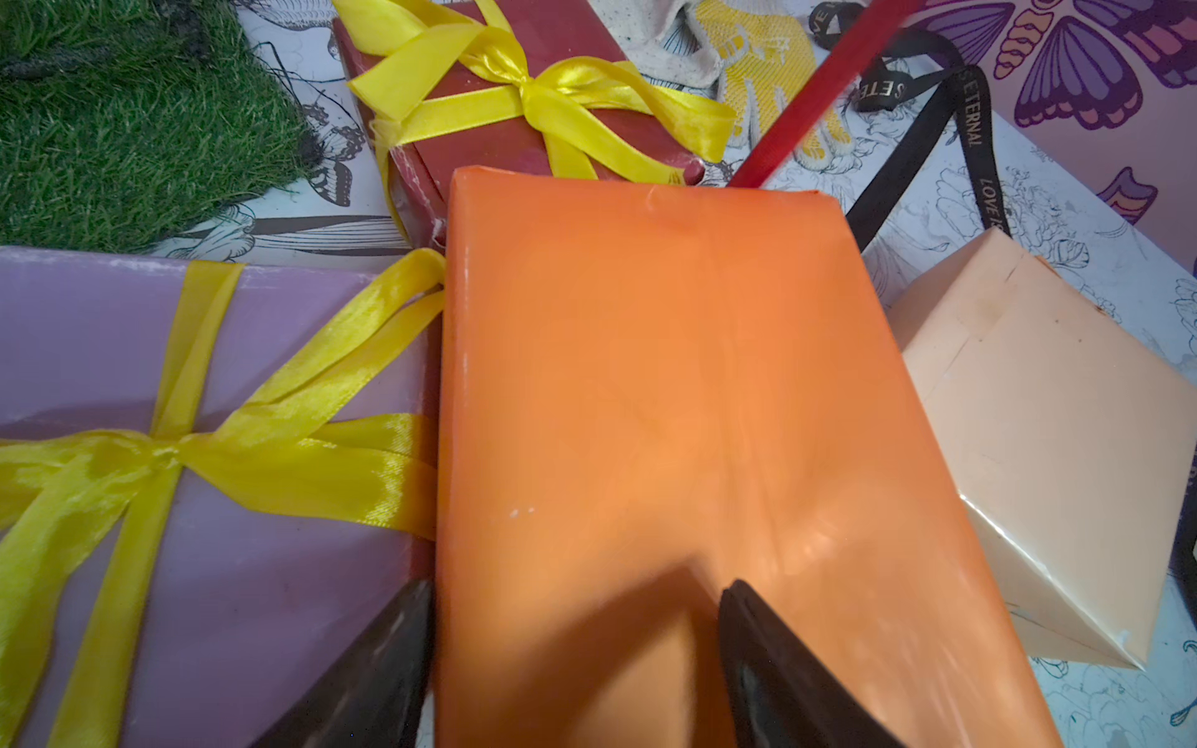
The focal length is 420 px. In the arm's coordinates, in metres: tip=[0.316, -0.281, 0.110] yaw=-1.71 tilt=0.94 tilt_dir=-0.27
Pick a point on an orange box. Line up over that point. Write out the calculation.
Orange box: pixel (687, 437)
Where the gripper would land: (579, 603)
Offset right in the picture ≈ 0.026 m
Offset up in the picture ≈ 0.034 m
Picture right, in the arm's axes = (cos(yaw), sin(yaw)) = (cos(-1.71), sin(-1.71)) = (-0.139, -0.990)
Picture up, in the arm's axes = (-sin(yaw), cos(yaw)) = (0.990, -0.139)
Move = offset right * picture right + offset up * picture up = 0.026 * (-0.139, -0.990) + 0.034 * (0.990, -0.139) = (0.030, -0.030) m
Goal = tip + move = (0.316, -0.281) + (0.030, -0.030) = (0.346, -0.311) m
Distance to move = sqrt(0.030^2 + (-0.030)^2) = 0.042 m
Lined up to begin with (within 0.02 m)? 0.042 >= 0.02, so no
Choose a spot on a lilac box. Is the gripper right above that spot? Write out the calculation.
Lilac box: pixel (268, 588)
Where the gripper would land: (579, 603)
Offset right in the picture ≈ -0.075 m
Offset up in the picture ≈ 0.003 m
Picture right, in the arm's axes = (cos(yaw), sin(yaw)) = (cos(-1.71), sin(-1.71)) = (-0.139, -0.990)
Picture up, in the arm's axes = (-sin(yaw), cos(yaw)) = (0.990, -0.139)
Move = offset right * picture right + offset up * picture up = -0.075 * (-0.139, -0.990) + 0.003 * (0.990, -0.139) = (0.013, 0.074) m
Goal = tip + move = (0.316, -0.281) + (0.013, 0.074) = (0.329, -0.207) m
Distance to move = sqrt(0.013^2 + 0.074^2) = 0.075 m
Lined up (within 0.02 m)? 0.075 >= 0.02, so no
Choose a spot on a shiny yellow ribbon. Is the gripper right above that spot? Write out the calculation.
Shiny yellow ribbon: pixel (413, 32)
Where the gripper would land: (579, 603)
Offset right in the picture ≈ -0.065 m
Offset up in the picture ≈ 0.186 m
Picture right, in the arm's axes = (cos(yaw), sin(yaw)) = (cos(-1.71), sin(-1.71)) = (-0.139, -0.990)
Picture up, in the arm's axes = (-sin(yaw), cos(yaw)) = (0.990, -0.139)
Move = offset right * picture right + offset up * picture up = -0.065 * (-0.139, -0.990) + 0.186 * (0.990, -0.139) = (0.193, 0.038) m
Goal = tip + move = (0.316, -0.281) + (0.193, 0.038) = (0.509, -0.243) m
Distance to move = sqrt(0.193^2 + 0.038^2) = 0.197 m
Lined up (within 0.02 m)? 0.197 >= 0.02, so no
